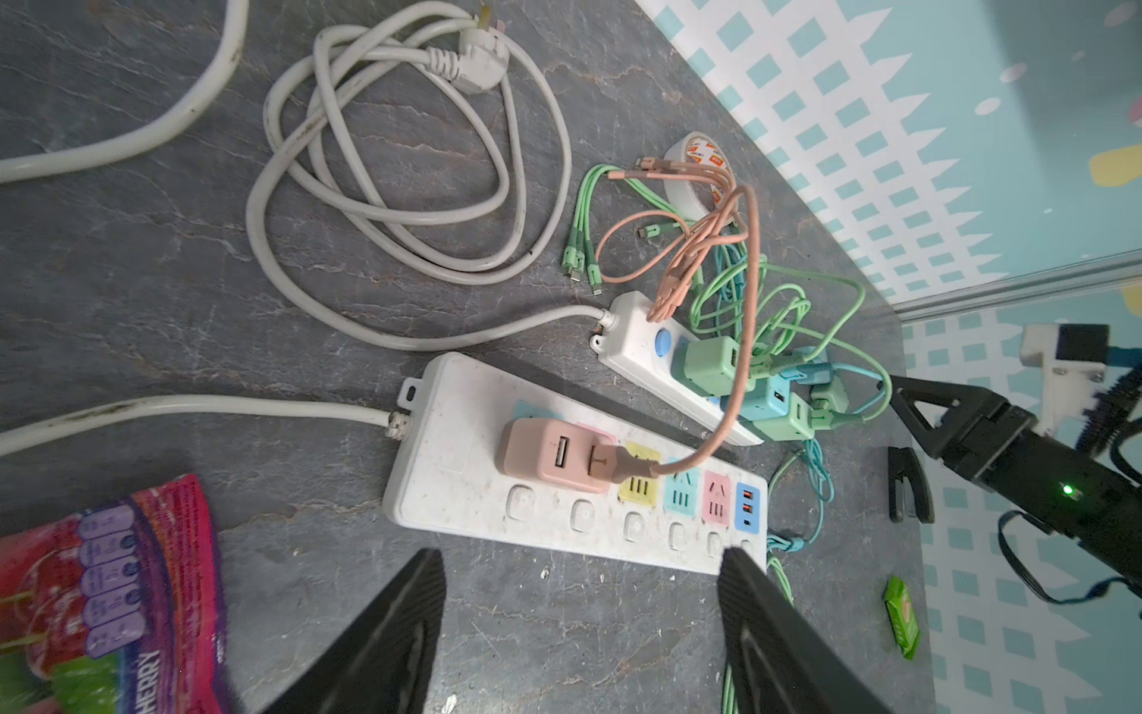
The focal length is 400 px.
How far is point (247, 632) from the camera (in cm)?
15.9
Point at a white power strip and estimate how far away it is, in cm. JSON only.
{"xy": [636, 348], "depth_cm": 27.9}
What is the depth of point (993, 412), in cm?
32.1
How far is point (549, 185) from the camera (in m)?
0.29
